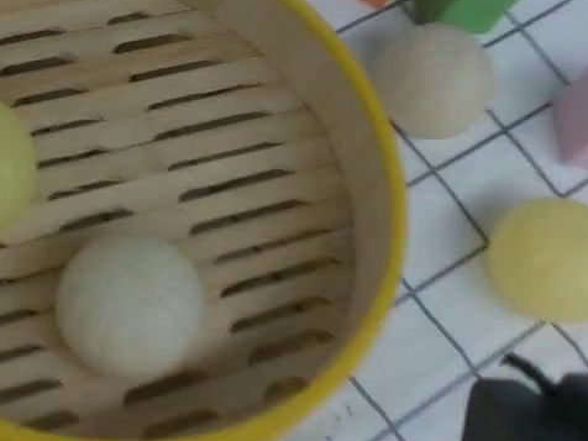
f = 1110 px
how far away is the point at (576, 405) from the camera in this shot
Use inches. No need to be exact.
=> 4
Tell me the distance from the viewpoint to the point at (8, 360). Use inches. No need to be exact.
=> 14
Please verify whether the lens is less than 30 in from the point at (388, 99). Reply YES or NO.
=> YES.
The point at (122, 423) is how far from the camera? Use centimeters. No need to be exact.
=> 36
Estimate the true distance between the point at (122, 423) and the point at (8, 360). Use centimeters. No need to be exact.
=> 4
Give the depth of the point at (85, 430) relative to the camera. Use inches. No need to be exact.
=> 14
